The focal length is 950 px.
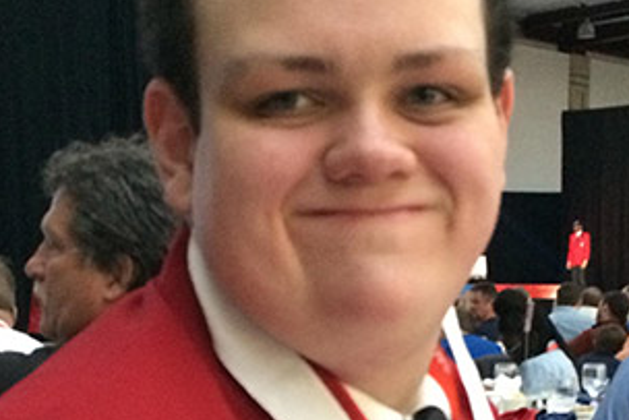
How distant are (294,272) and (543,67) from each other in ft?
46.6

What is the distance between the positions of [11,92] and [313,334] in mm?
8308

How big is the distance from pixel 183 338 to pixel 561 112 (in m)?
14.4

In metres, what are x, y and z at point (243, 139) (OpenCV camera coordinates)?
(-0.05, -0.05, 0.70)

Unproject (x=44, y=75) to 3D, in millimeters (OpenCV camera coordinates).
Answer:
(-2405, -1190, 8709)

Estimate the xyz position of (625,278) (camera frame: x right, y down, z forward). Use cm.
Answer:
(445, 97, 1342)

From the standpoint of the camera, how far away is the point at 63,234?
6.42ft

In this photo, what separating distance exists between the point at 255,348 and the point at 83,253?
127 centimetres

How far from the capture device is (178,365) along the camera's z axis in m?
0.69

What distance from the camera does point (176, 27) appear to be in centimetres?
78

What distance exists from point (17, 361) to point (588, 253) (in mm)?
12578

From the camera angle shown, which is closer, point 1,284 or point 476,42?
point 476,42

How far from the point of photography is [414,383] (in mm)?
864

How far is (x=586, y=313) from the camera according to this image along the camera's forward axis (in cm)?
740

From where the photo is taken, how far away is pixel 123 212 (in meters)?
1.94

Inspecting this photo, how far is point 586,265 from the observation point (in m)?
13.8

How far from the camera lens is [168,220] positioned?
6.42ft

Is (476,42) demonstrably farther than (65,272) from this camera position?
No

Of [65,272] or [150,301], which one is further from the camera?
[65,272]

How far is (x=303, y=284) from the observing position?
2.33 feet

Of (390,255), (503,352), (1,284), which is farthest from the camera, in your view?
(503,352)

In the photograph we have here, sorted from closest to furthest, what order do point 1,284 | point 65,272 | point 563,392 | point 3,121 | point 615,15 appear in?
point 65,272, point 1,284, point 563,392, point 3,121, point 615,15

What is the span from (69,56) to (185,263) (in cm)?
844
